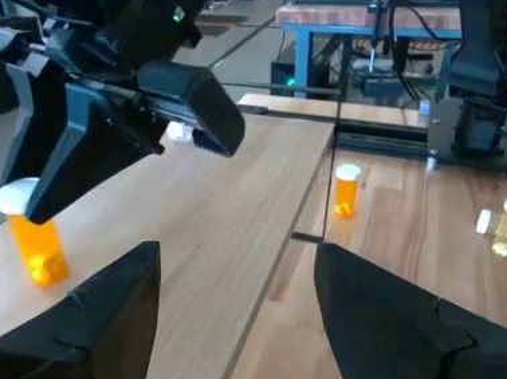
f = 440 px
Prompt: Teleop check — nudging the hand 3 inches forward, would it still be short of the orange medicine bottle seen at (38,241)? Return JSON.
Response: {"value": true}

Prompt: teleop check: sideways distance from claw to the orange medicine bottle seen at (38,241) in inches? A rough figure will do. Return JSON. Use signs: + is right.
Response: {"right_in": -4}

